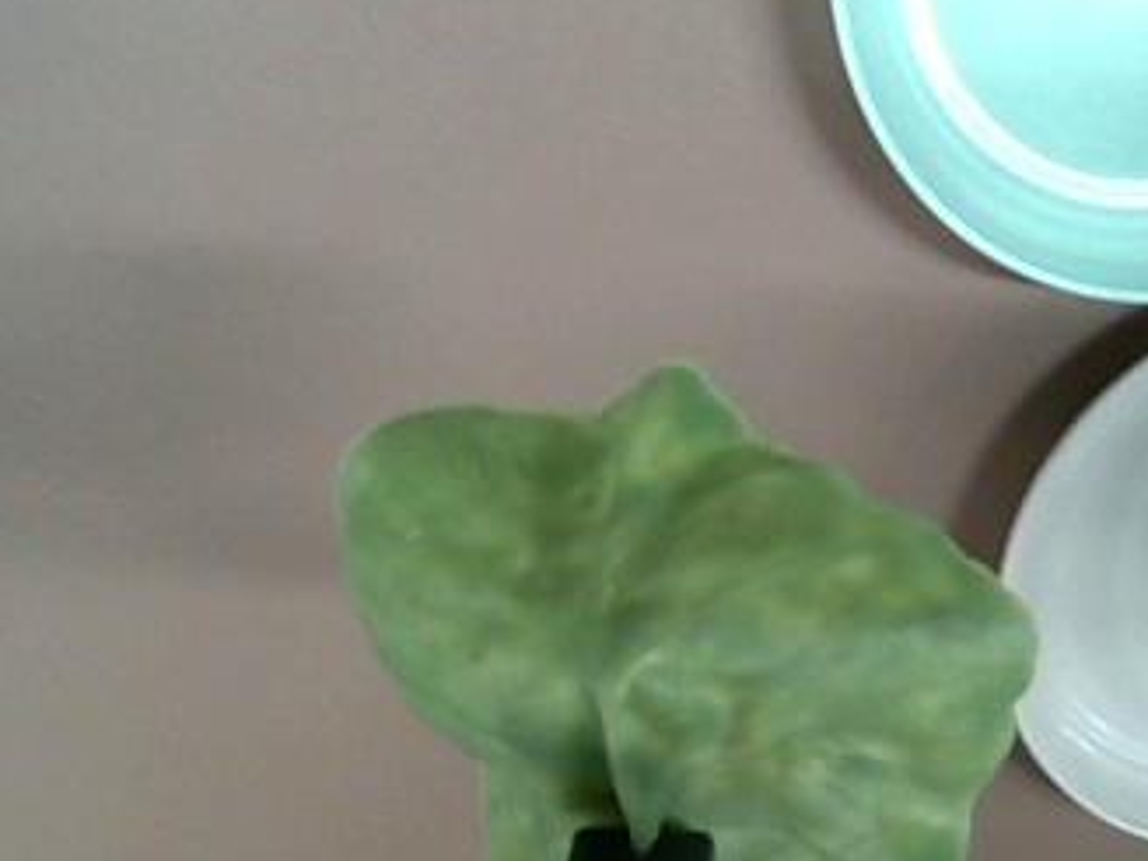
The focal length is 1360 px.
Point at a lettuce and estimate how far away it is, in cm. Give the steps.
Location: (698, 635)
Endpoints: (353, 602), (1001, 755)
Size in the image = sqrt((1001 - 353)^2 + (755 - 602)^2) = 666 px
Physical size ≈ 7.7 cm
Distance from the camera = focal length * physical size / size in the image = 1360 * 7.7 / 666 = 15.7 cm
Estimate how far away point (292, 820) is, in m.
0.44
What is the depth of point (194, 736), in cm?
42.8
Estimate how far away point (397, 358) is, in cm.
39.0
